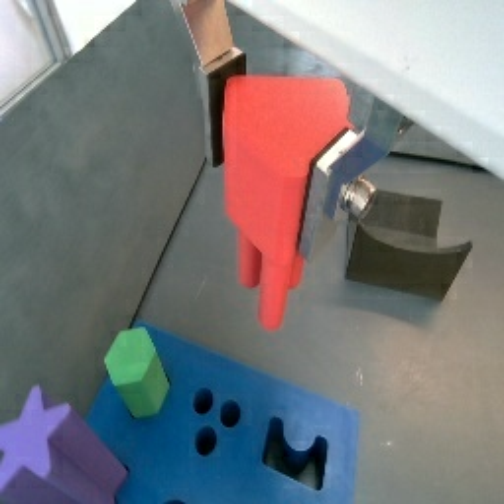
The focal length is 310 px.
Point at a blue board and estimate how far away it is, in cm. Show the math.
Pixel: (227, 432)
Opposite edges: (89, 413), (357, 413)
Apparent span = 357 - 89 = 268 px
Actual span ~ 24.0 cm
Distance = focal length * actual span / apparent span = 310 * 24.0 / 268 = 27.8 cm
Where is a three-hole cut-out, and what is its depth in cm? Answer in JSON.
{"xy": [308, 467], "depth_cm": 28.8}
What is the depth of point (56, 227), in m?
0.338
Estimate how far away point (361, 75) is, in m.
0.075
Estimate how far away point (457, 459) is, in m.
0.290
